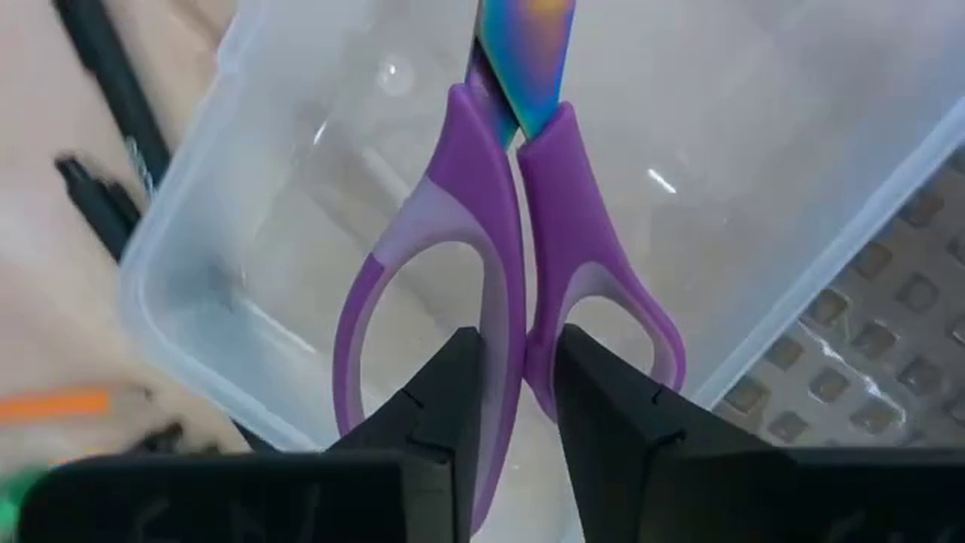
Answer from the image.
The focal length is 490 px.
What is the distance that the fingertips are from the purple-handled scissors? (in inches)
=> 1.5
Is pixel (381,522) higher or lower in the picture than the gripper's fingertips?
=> lower
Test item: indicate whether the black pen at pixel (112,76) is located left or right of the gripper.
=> left
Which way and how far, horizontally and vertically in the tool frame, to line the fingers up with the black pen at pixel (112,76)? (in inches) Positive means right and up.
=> (-4.7, 2.3)
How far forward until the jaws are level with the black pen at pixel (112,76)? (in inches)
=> 2.3
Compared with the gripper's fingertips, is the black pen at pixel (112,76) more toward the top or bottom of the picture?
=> top
